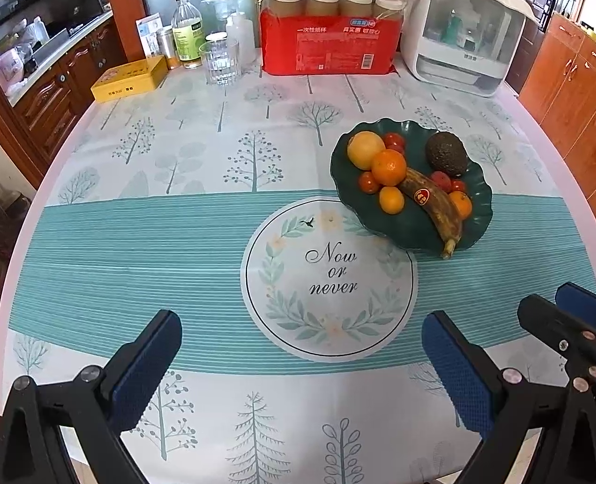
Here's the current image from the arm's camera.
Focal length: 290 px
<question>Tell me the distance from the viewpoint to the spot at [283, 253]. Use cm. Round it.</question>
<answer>34cm from the camera.</answer>
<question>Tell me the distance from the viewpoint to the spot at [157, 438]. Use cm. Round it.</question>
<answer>22cm from the camera.</answer>
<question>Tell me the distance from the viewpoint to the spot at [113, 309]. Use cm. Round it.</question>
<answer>29cm from the camera.</answer>
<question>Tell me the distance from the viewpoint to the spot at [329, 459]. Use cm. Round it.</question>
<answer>22cm from the camera.</answer>
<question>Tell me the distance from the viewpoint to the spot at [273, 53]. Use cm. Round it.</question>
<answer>48cm from the camera.</answer>
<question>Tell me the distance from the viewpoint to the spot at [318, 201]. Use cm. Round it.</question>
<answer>37cm from the camera.</answer>
